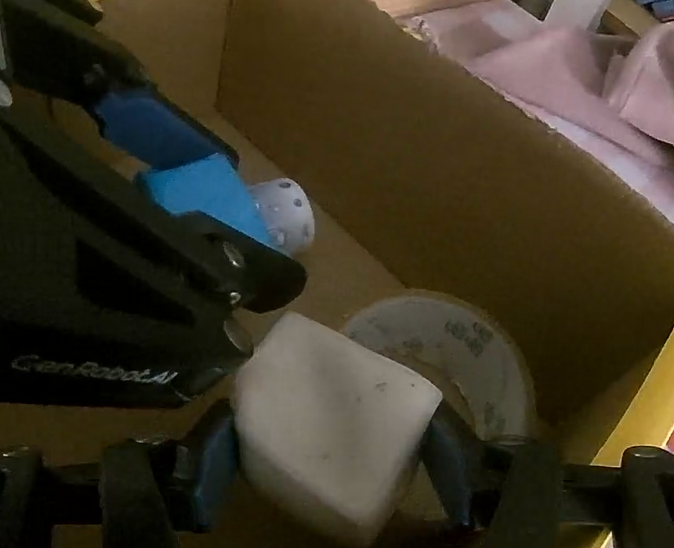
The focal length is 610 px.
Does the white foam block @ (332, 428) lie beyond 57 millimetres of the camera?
yes

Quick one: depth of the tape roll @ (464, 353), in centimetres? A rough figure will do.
The tape roll @ (464, 353) sits about 23 centimetres away.

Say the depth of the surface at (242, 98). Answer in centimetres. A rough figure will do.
I'd estimate 28 centimetres.

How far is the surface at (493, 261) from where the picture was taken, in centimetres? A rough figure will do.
It's about 22 centimetres away.

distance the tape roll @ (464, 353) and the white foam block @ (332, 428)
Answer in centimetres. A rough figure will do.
12 centimetres or so.

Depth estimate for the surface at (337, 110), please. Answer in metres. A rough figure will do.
It's about 0.24 metres away.

